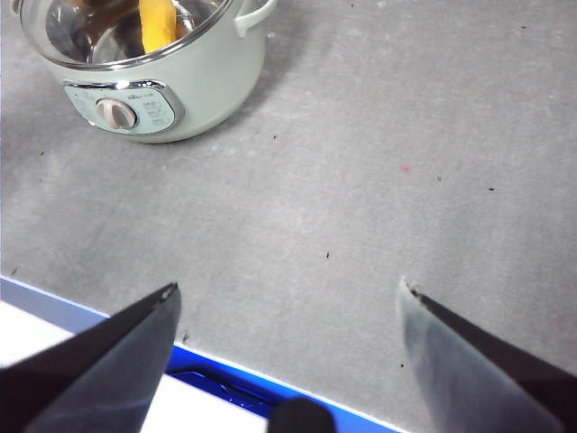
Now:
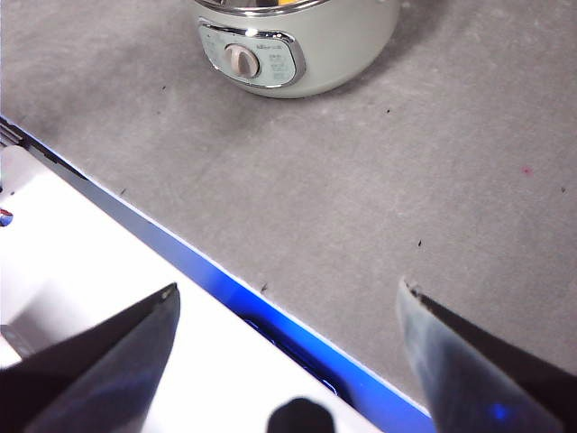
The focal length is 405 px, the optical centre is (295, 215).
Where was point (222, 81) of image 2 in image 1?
[103, 136]
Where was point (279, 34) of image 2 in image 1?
[149, 82]
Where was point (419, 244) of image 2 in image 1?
[327, 255]
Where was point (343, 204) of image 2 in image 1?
[250, 233]
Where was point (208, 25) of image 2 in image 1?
[74, 85]
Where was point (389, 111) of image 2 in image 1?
[275, 137]
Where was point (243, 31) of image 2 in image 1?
[112, 84]
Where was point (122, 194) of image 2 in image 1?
[13, 274]
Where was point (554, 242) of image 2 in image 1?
[441, 227]
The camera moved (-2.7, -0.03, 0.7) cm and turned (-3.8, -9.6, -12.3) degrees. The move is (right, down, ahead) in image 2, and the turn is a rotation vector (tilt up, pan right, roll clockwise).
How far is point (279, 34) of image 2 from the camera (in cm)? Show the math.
In image 1: (149, 82)
Lens distortion: small
With the camera's turn undone = (149, 82) rotated by (3.8, 9.6, 12.3) degrees = (252, 37)
Parallax in x = 252 − 279 = -27 px
Pixels from centre = 252 − 295 = -43 px
Depth = (focal length × move right − pixels from centre × move ahead) ÷ parallax = (405 × (-2.7) − (-43) × 0.7) ÷ (-27) = (-1093.5 − (-30.1)) ÷ (-27) = -1063.4 ÷ (-27) = 39.4 cm
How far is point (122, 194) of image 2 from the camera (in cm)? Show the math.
In image 1: (13, 274)
Lens distortion: small
With the camera's turn undone = (13, 274) rotated by (3.8, 9.6, 12.3) degrees = (102, 194)
Parallax in x = 102 − 122 = -20 px
Pixels from centre = 102 − 295 = -193 px
Depth = (focal length × move right − pixels from centre × move ahead) ÷ parallax = (405 × (-2.7) − (-193) × 0.7) ÷ (-20) = (-1093.5 − (-135.1)) ÷ (-20) = -958.4 ÷ (-20) = 47.9 cm
